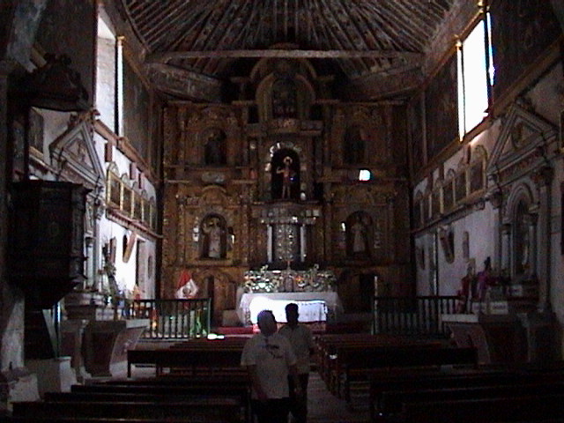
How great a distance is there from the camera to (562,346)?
1368 cm

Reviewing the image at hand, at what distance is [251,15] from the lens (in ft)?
85.4

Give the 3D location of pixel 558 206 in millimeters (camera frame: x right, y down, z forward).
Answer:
(5048, -89, 14086)

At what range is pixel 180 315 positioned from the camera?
2105 cm

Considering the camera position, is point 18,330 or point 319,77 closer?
point 18,330

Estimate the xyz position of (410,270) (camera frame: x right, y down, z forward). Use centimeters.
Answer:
(448, 208, 2691)

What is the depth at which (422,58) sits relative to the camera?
24688 millimetres

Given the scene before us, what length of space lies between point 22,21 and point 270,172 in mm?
16802

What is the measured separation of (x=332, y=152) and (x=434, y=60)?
552 centimetres

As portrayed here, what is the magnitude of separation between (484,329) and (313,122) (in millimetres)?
14480

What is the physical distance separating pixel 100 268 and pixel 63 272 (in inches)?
307

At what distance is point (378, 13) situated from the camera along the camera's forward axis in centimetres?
2431

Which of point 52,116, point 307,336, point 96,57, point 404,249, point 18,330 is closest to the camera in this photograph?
point 307,336

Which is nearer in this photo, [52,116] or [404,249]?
[52,116]

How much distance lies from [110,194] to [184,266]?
7.53 m

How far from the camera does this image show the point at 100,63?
68.2 ft

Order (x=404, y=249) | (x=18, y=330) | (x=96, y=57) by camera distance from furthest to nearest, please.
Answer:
(x=404, y=249)
(x=96, y=57)
(x=18, y=330)

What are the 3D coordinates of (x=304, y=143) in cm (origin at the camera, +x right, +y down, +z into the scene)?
(80, -244, 2756)

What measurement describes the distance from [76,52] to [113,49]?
4.87 meters

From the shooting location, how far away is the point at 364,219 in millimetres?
27578

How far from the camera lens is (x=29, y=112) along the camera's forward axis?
37.7 feet

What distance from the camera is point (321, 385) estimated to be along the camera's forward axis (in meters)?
14.1
